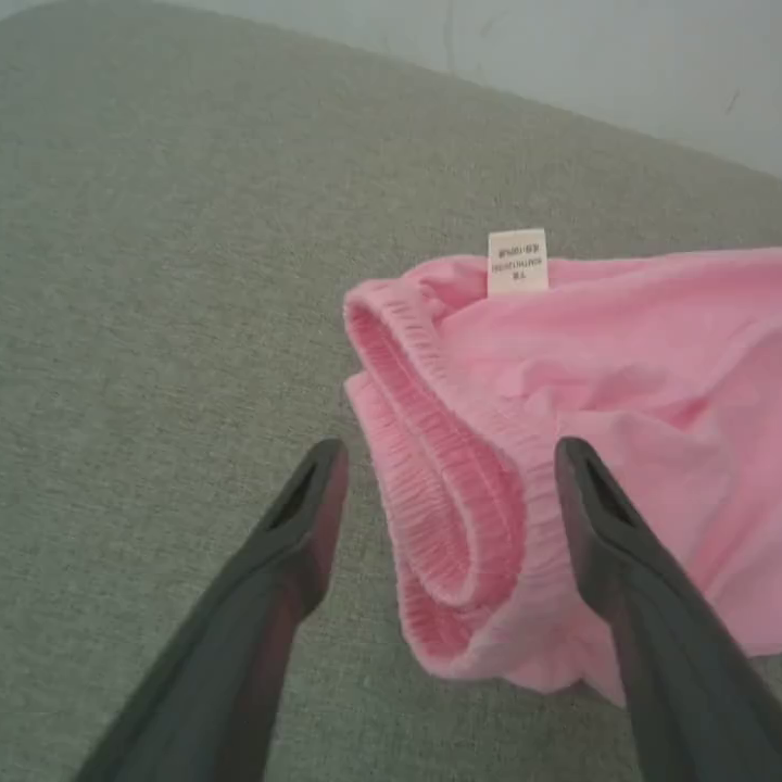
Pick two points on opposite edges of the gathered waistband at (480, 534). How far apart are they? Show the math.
Real size ≈ 9.0 cm
Edge pixels: (429, 322), (512, 667)
Apparent size = √((512 − 429)² + (667 − 322)²) = 355 px
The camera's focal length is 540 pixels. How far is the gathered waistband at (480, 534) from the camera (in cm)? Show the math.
Distance = focal length × real size / apparent size = 540 × 9.0 / 355 = 13.7 cm
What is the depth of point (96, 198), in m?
0.231
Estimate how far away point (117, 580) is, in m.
0.153
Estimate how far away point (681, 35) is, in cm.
44.9
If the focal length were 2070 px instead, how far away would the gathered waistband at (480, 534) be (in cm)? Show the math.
Distance = focal length × real size / apparent size = 2070 × 9.0 / 355 = 52.5 cm
